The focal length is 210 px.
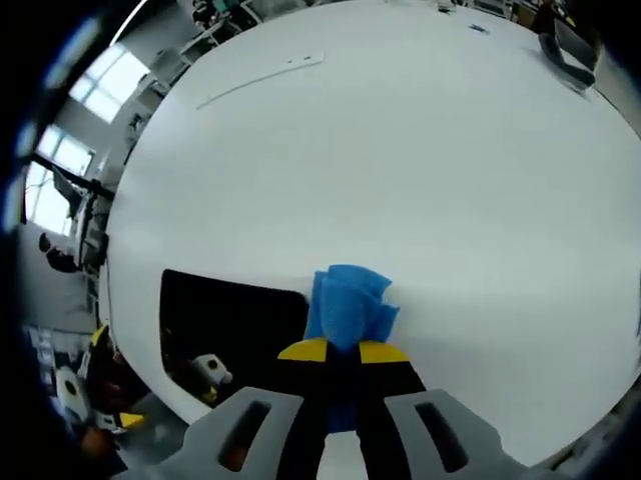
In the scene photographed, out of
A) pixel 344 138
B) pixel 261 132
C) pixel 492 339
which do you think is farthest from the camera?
pixel 261 132

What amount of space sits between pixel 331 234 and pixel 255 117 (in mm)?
211

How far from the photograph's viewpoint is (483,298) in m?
0.13

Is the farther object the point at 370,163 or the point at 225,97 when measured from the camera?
the point at 225,97

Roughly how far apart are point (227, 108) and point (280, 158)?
201mm

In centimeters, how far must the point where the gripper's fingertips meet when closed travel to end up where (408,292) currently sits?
5.3

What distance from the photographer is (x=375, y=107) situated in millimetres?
196

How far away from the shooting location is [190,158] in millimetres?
266

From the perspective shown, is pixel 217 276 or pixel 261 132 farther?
pixel 261 132

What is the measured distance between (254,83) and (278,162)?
226 millimetres

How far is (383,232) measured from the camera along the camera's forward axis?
0.17m

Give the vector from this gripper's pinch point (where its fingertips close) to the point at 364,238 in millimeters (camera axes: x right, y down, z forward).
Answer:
(12, -60, 40)

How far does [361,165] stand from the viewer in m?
0.18

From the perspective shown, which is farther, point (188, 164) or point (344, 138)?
point (188, 164)

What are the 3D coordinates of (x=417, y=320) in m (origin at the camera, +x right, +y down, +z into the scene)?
(0.062, 0.057, 0.143)

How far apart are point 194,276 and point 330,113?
24.1 cm

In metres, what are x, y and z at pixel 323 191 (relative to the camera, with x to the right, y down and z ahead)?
(-0.010, -0.048, 0.186)

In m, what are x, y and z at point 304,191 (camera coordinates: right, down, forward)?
(-0.027, -0.049, 0.191)

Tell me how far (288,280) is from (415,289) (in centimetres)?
10.3

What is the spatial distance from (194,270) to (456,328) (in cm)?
27.0

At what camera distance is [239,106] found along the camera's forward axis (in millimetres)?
264

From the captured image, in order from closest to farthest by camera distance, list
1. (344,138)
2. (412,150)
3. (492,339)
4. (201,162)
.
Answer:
(492,339) < (412,150) < (344,138) < (201,162)

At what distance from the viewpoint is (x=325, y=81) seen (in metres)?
0.23

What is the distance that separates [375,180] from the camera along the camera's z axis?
0.18 meters

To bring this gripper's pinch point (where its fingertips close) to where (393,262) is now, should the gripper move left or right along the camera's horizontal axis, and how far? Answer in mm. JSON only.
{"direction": "right", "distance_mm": 34}

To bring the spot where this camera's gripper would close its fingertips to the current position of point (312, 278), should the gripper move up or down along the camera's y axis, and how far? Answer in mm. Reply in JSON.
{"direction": "up", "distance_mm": 28}

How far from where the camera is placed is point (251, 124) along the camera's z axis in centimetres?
23.9
